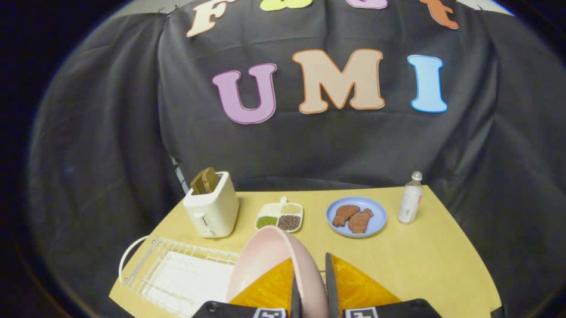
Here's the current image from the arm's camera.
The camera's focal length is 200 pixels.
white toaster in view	YES
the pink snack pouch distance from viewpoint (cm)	Not in frame
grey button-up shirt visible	NO
